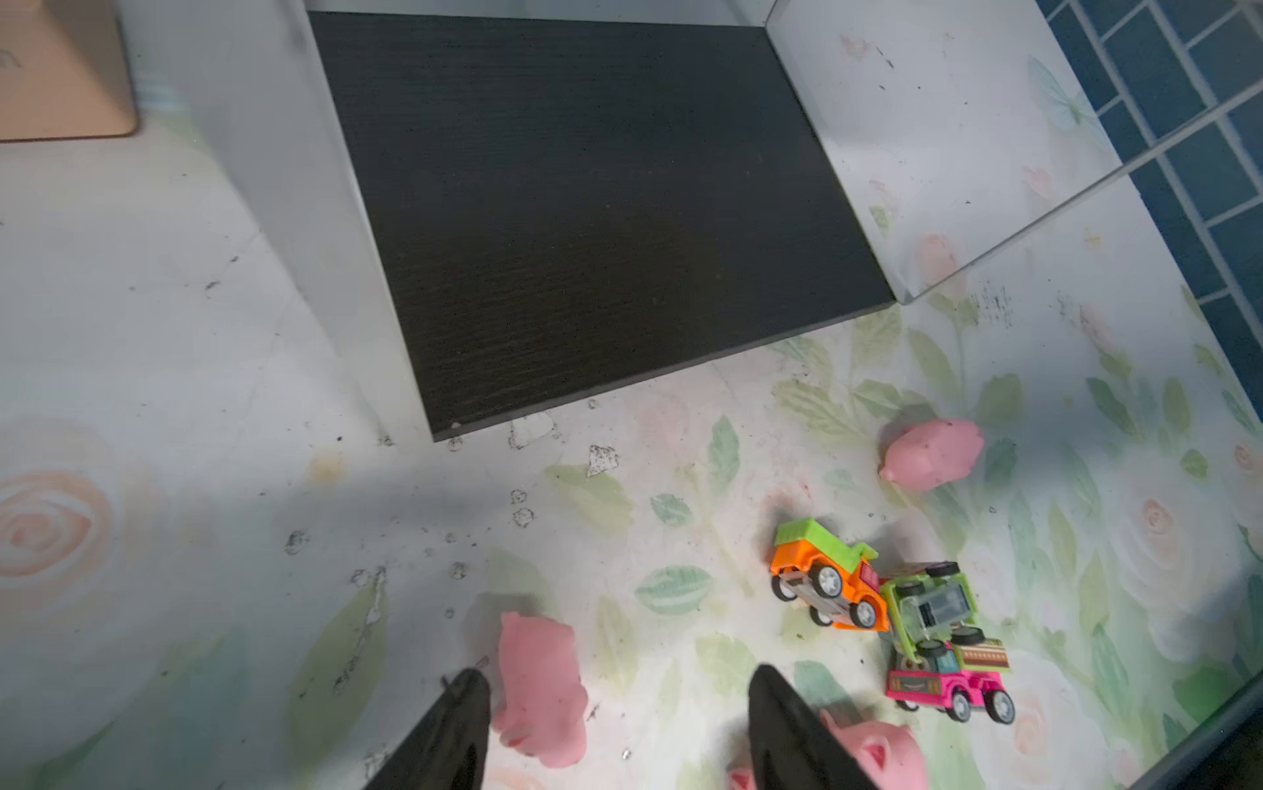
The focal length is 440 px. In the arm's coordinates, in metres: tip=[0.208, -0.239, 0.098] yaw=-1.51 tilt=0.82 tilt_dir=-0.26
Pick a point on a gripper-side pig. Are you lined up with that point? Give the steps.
Gripper-side pig: pixel (539, 684)
Where the gripper would land if lowered vertically: (558, 634)
Gap right in the image ≈ -0.006 m
Gap up in the image ≈ -0.014 m
Image right, in the arm's axes = (cos(yaw), sin(yaw)) = (cos(-1.51), sin(-1.51)) = (0.061, -0.998)
Image up, in the arm's axes = (-sin(yaw), cos(yaw)) = (0.998, 0.061)
Move = gap right × image right + gap up × image up = -0.006 × (0.061, -0.998) + (-0.014) × (0.998, 0.061) = (-0.014, 0.005) m
New position = tip + move = (0.208, -0.239) + (-0.014, 0.005) = (0.194, -0.234) m
Length of the move = √((-0.014)² + 0.005²) = 0.015 m
Lined up (within 0.02 m)? 0.015 < 0.02, so yes
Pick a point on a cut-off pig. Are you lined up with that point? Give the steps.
Cut-off pig: pixel (881, 751)
Where the gripper would land if lowered vertically: (558, 634)
Gap right in the image ≈ 0.128 m
Gap up in the image ≈ -0.044 m
Image right, in the arm's axes = (cos(yaw), sin(yaw)) = (cos(-1.51), sin(-1.51)) = (0.061, -0.998)
Image up, in the arm's axes = (-sin(yaw), cos(yaw)) = (0.998, 0.061)
Move = gap right × image right + gap up × image up = 0.128 × (0.061, -0.998) + (-0.044) × (0.998, 0.061) = (-0.036, -0.130) m
New position = tip + move = (0.208, -0.239) + (-0.036, -0.130) = (0.172, -0.369) m
Length of the move = √((-0.036)² + (-0.130)²) = 0.135 m
Lined up (within 0.02 m)? 0.135 ≥ 0.02, so no
